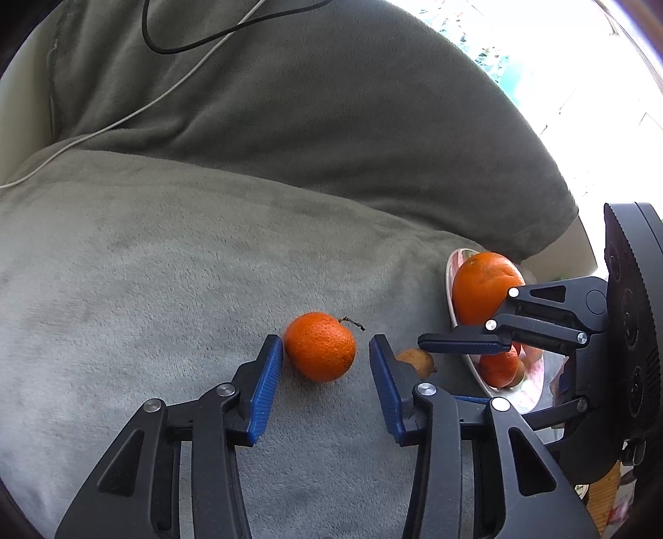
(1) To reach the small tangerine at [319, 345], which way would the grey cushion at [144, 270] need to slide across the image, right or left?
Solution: Right
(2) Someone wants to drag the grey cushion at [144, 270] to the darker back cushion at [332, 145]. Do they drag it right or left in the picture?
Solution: Right
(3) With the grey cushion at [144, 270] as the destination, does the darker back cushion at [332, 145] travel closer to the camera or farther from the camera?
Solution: Closer
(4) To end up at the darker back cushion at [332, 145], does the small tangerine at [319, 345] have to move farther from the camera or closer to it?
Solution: Farther
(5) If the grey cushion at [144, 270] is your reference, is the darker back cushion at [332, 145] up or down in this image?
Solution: Up
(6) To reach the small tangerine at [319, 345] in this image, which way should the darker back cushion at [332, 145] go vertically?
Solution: Down
